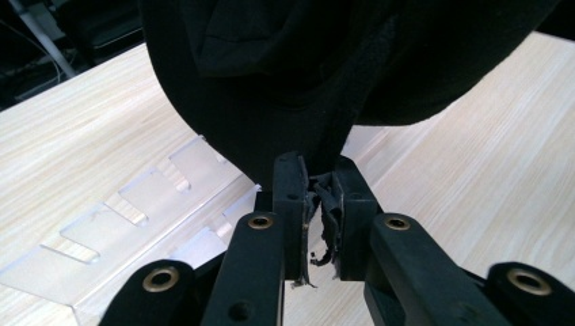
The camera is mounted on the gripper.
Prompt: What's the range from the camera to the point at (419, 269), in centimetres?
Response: 5.8 centimetres

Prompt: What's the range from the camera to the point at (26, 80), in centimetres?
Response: 145.9 centimetres

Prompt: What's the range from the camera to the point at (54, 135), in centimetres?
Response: 33.8 centimetres

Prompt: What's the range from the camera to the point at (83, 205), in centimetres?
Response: 27.3 centimetres

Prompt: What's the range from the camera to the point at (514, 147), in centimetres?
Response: 26.6 centimetres

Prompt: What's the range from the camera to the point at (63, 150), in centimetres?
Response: 32.1 centimetres

